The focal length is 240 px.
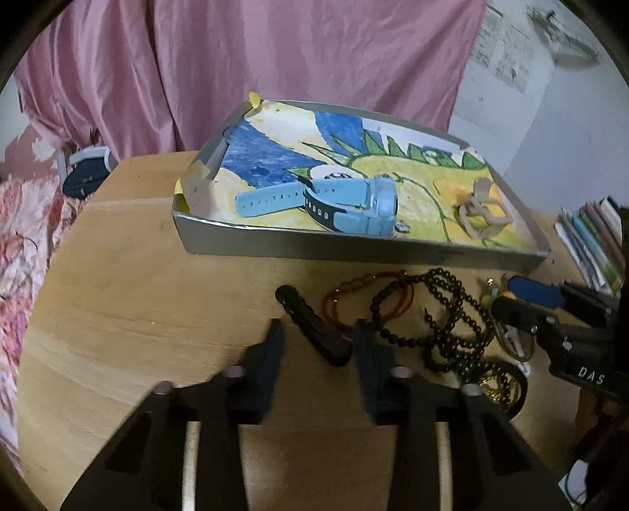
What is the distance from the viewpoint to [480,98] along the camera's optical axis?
23.09 inches

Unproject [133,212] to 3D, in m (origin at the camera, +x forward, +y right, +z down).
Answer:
(0.167, -0.163, -0.047)

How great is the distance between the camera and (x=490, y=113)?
2.050 ft

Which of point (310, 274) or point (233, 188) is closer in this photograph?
point (310, 274)

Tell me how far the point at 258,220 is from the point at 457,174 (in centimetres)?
27.4

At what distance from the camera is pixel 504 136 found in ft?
2.266

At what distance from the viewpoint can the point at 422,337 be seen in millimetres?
138

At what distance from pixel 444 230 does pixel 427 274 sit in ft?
0.212

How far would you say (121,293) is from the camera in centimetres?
12.4

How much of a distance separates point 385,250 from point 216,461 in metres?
0.141

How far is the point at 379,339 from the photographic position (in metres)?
0.133

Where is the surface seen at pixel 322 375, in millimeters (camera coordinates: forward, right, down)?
(119, 3, 58)

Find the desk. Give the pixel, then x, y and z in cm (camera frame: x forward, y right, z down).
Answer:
(137, 315), at (11.9, -11.2, 3.1)

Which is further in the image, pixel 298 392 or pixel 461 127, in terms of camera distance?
pixel 461 127

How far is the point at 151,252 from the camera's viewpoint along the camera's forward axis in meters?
0.147

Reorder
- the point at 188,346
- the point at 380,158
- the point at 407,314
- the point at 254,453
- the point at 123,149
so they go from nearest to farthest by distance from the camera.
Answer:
the point at 254,453
the point at 188,346
the point at 407,314
the point at 380,158
the point at 123,149

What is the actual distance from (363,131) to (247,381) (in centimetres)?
32.3

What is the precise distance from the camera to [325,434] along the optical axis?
10.0 centimetres

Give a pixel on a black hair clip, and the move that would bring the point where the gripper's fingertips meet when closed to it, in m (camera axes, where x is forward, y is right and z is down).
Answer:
(310,326), offset (-0.001, -0.003, -0.001)
